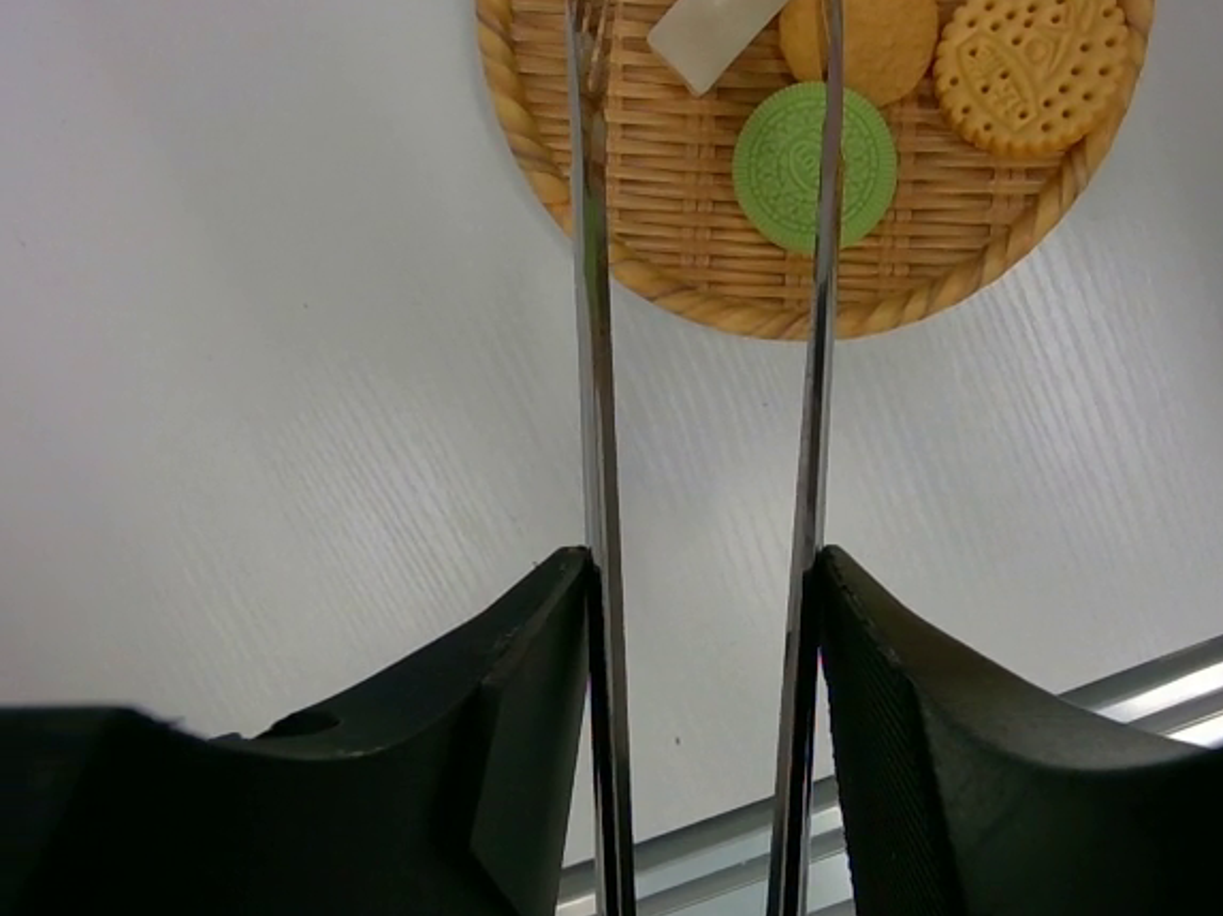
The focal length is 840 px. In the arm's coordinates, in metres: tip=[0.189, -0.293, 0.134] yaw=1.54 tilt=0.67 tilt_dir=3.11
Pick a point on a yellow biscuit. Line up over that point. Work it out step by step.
Yellow biscuit: pixel (1031, 58)
Spot straight below the gripper: (704, 446)
Offset right in the picture ≈ 0.085 m
Offset up in the picture ≈ 0.108 m
Picture right, in the arm's axes = (cos(yaw), sin(yaw)) = (cos(1.54), sin(1.54)) = (0.031, 1.000)
Picture up, in the arm's axes = (-sin(yaw), cos(yaw)) = (-1.000, 0.031)
Move = offset right × picture right + offset up × picture up = 0.085 × (0.031, 1.000) + 0.108 × (-1.000, 0.031) = (-0.105, 0.088) m
New position = tip + move = (0.189, -0.293) + (-0.105, 0.088) = (0.084, -0.205) m
Length of the move = √((-0.105)² + 0.088²) = 0.137 m
Lined up already (within 0.02 m)? 0.137 ≥ 0.02, so no
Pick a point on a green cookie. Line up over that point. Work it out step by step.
Green cookie: pixel (775, 171)
Spot straight below the gripper: (704, 446)
Offset right in the picture ≈ 0.020 m
Offset up in the picture ≈ 0.081 m
Picture right, in the arm's axes = (cos(yaw), sin(yaw)) = (cos(1.54), sin(1.54)) = (0.031, 1.000)
Picture up, in the arm's axes = (-sin(yaw), cos(yaw)) = (-1.000, 0.031)
Move = offset right × picture right + offset up × picture up = 0.020 × (0.031, 1.000) + 0.081 × (-1.000, 0.031) = (-0.080, 0.023) m
New position = tip + move = (0.189, -0.293) + (-0.080, 0.023) = (0.109, -0.270) m
Length of the move = √((-0.080)² + 0.023²) = 0.083 m
Lined up already (within 0.02 m)? 0.083 ≥ 0.02, so no
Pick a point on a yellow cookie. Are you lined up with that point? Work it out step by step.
Yellow cookie: pixel (888, 1)
Spot straight below the gripper: (704, 446)
Offset right in the picture ≈ 0.050 m
Offset up in the picture ≈ 0.125 m
Picture right, in the arm's axes = (cos(yaw), sin(yaw)) = (cos(1.54), sin(1.54)) = (0.031, 1.000)
Picture up, in the arm's axes = (-sin(yaw), cos(yaw)) = (-1.000, 0.031)
Move = offset right × picture right + offset up × picture up = 0.050 × (0.031, 1.000) + 0.125 × (-1.000, 0.031) = (-0.123, 0.054) m
New position = tip + move = (0.189, -0.293) + (-0.123, 0.054) = (0.066, -0.239) m
Length of the move = √((-0.123)² + 0.054²) = 0.134 m
Lined up (within 0.02 m)? 0.134 ≥ 0.02, so no
